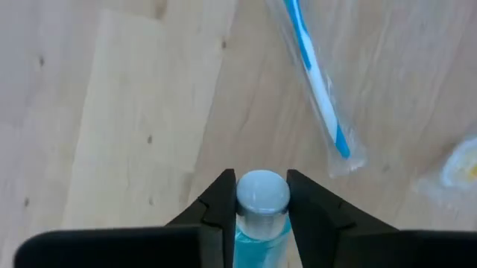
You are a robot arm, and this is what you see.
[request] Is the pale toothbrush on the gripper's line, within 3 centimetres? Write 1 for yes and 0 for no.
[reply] 0
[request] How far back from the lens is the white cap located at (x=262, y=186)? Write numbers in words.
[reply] Nine centimetres
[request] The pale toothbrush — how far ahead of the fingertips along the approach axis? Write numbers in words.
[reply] Seven centimetres
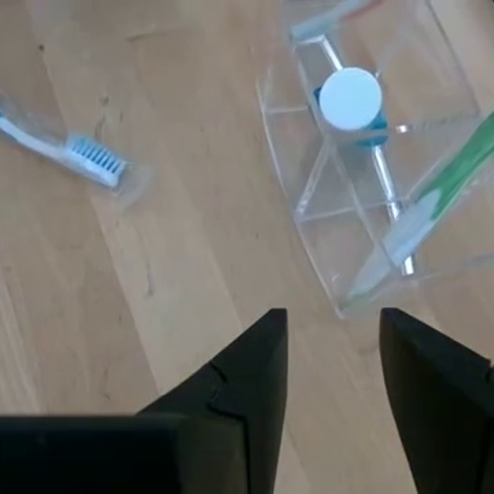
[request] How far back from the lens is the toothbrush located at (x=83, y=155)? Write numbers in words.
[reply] Twenty-two centimetres
